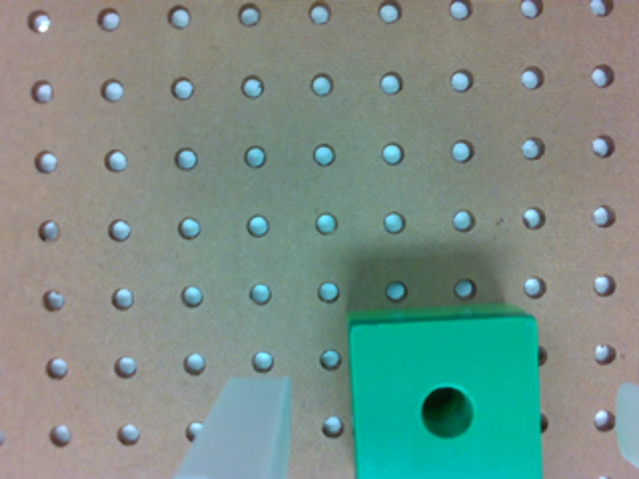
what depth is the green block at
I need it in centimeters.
Approx. 21.9 cm.
